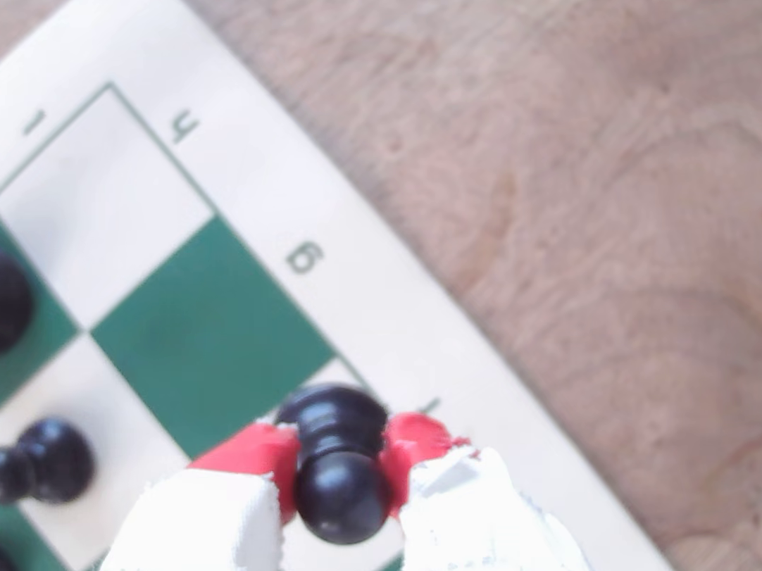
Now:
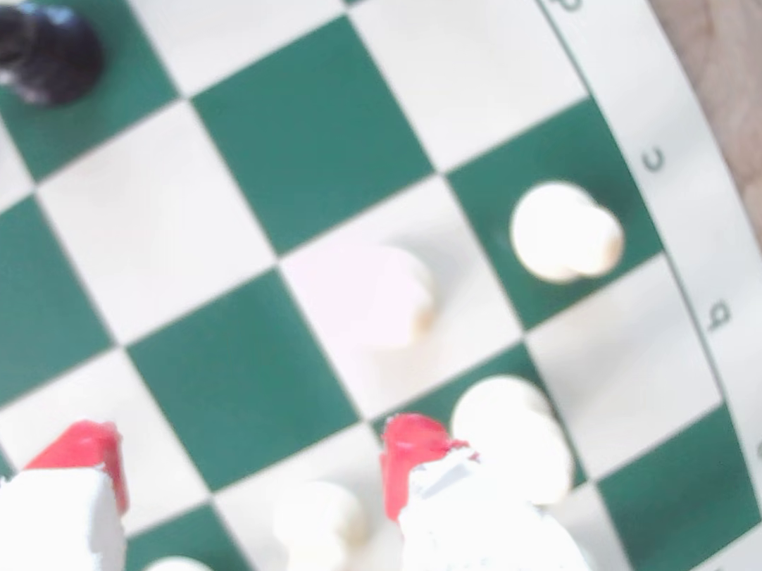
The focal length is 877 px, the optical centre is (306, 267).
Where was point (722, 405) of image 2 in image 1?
out of view
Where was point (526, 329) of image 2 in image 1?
out of view
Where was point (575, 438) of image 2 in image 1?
out of view
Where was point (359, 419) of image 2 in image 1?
out of view
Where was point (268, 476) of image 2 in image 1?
out of view
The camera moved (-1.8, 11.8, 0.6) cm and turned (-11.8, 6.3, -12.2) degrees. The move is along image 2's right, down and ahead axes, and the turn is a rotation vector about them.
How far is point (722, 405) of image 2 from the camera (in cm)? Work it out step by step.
Same point in image 1: out of view, so can't triangulate
Estimated depth ~ 17.4 cm
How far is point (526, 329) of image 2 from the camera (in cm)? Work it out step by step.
Same point in image 1: out of view, so can't triangulate
Estimated depth ~ 17.3 cm
